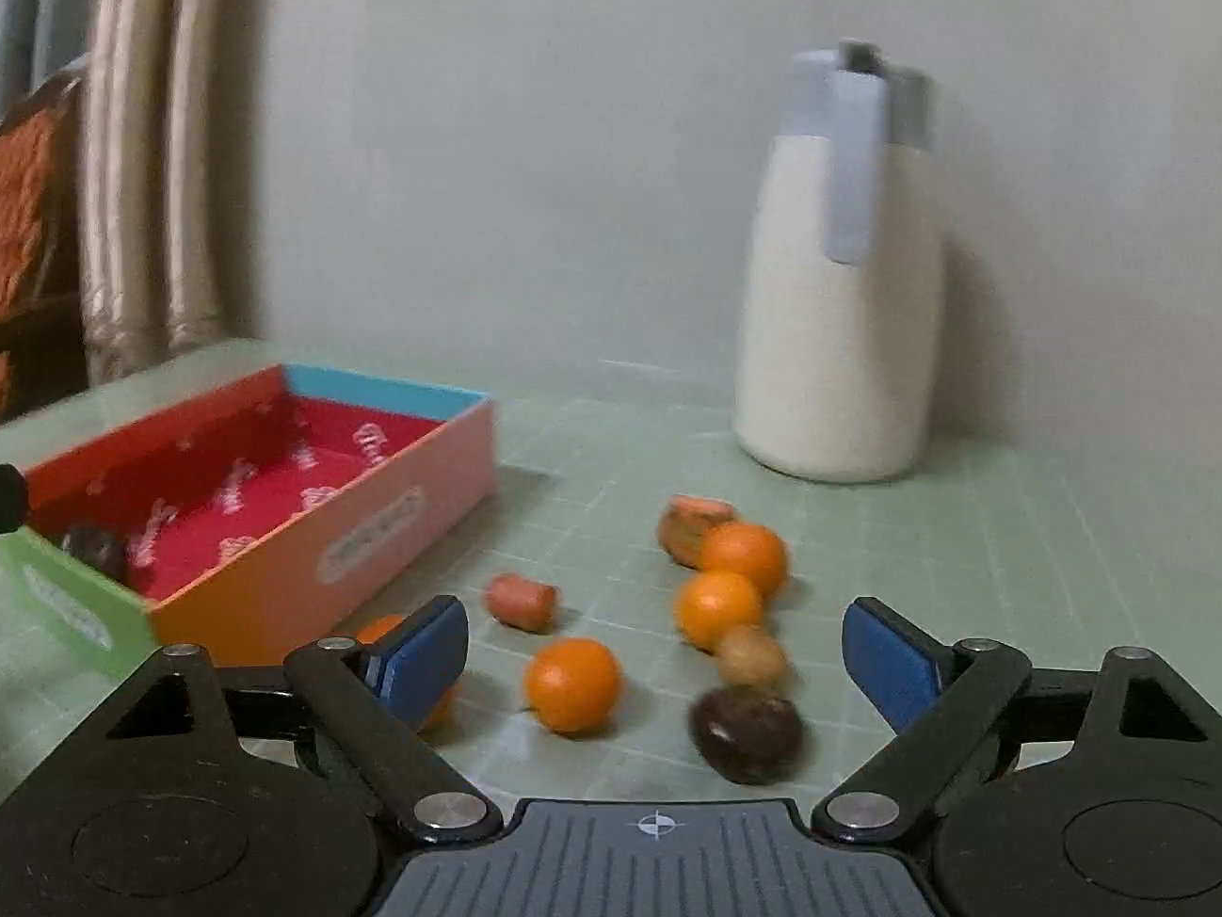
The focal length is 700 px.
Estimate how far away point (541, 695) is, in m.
0.216
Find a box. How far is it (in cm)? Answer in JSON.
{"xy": [263, 503], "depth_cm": 35.3}
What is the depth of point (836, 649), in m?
0.273
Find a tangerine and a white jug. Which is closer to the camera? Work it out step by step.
Tangerine: at (571, 682), depth ≈ 21.5 cm
White jug: at (848, 167), depth ≈ 32.6 cm
Depths: 21.5 < 32.6
Closer to the camera: tangerine
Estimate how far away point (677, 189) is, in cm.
55.2
